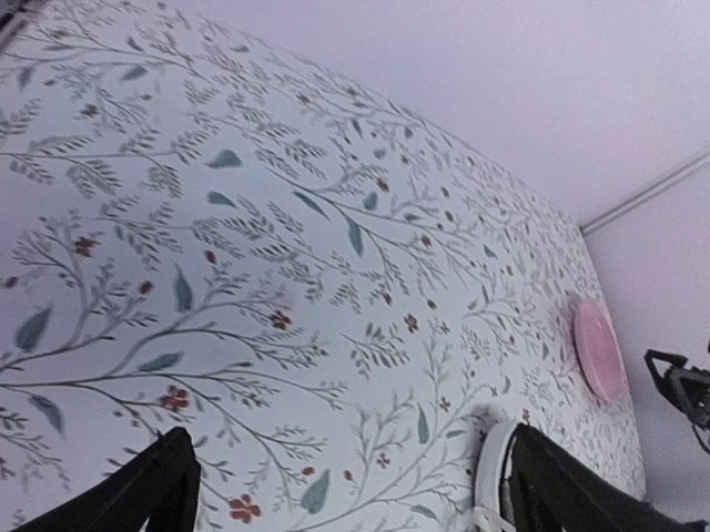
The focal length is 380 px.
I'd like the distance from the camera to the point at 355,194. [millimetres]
359 millimetres or so.
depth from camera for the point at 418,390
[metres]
I'd say 0.300 metres.
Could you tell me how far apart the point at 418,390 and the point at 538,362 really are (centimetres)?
~23.7 centimetres
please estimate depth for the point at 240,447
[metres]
Approximately 0.198 metres.
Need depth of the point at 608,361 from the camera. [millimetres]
Depth: 587 millimetres.
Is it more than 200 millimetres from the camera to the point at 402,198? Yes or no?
Yes
